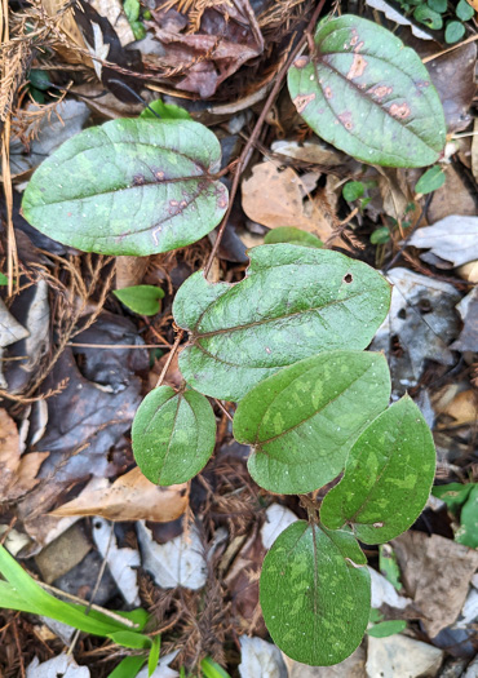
Between the spot at pixel (397, 109) and the decaying leaf fragment at pixel (128, 500), the one closer to the camera is the spot at pixel (397, 109).
Measured from the camera, the midrib of leaf at pixel (132, 189) is 21.2 centimeters away.
The image puts the green leaf at pixel (277, 317) at a depth of 19.4 centimeters.
